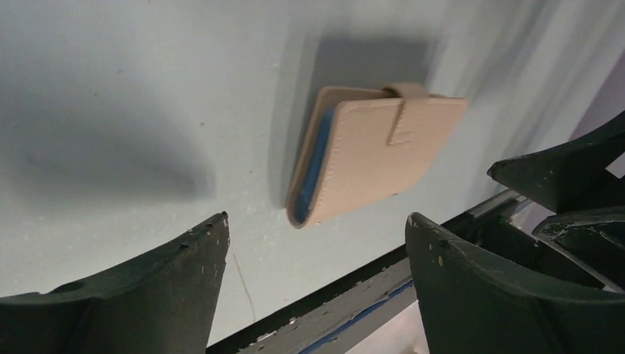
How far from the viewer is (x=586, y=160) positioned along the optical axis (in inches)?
10.15

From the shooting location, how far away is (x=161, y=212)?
0.141 m

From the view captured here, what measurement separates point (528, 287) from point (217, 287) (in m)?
0.105

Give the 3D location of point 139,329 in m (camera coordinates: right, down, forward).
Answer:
(-0.038, 0.033, 0.076)

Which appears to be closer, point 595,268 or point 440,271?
point 440,271

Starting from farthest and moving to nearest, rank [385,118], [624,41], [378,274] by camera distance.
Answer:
[624,41] > [378,274] > [385,118]

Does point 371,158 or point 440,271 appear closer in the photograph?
point 440,271

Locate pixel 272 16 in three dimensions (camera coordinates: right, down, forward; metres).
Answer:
(-0.015, -0.058, 0.127)

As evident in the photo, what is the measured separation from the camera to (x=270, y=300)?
0.233 metres

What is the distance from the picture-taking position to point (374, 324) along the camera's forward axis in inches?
16.06

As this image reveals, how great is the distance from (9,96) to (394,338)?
1.808 feet

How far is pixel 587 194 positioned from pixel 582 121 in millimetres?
480

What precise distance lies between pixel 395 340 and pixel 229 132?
0.515 meters

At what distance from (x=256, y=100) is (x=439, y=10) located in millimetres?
120

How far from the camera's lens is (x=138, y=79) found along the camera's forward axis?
0.109 metres

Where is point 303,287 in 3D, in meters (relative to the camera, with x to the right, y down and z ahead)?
(-0.006, 0.081, 0.255)

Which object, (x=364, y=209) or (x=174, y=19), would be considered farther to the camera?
(x=364, y=209)

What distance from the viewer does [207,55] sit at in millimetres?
119

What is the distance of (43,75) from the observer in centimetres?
9.3

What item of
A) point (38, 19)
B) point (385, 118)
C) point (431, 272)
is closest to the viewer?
point (38, 19)

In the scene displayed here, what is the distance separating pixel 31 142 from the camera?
0.326ft

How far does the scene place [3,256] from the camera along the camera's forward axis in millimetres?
111

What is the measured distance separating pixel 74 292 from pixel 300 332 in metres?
0.249
